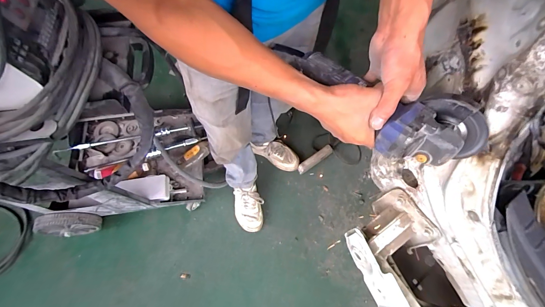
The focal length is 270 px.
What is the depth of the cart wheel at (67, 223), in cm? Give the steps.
Edges: (33, 224), (102, 224)
Physical span ≈ 25.0 cm
Apparent span = 102 - 33 = 69 px
Depth = focal length * physical span / apparent span = 270 * 25.0 / 69 = 97.8 cm
